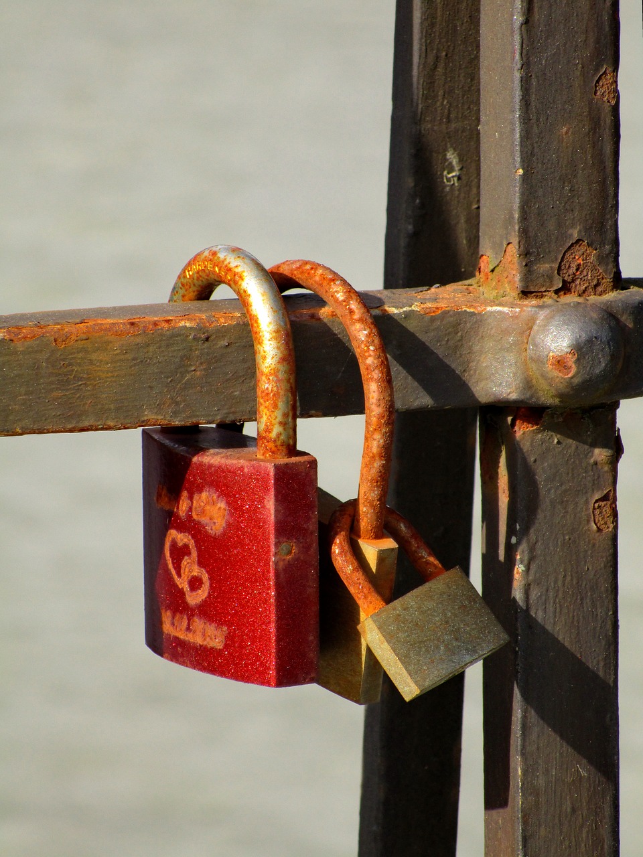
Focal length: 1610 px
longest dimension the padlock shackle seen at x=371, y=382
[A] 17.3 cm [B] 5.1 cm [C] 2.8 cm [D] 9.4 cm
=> B
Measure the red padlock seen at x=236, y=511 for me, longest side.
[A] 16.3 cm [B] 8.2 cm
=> B
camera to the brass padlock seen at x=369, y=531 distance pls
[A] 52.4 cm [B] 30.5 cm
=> B
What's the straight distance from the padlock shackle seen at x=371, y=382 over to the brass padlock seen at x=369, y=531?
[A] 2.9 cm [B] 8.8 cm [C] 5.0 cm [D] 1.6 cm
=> A
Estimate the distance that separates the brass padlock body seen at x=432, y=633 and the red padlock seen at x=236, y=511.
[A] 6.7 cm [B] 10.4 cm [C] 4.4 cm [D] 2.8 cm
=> C
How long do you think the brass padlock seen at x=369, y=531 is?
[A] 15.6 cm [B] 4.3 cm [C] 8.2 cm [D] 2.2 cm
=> C
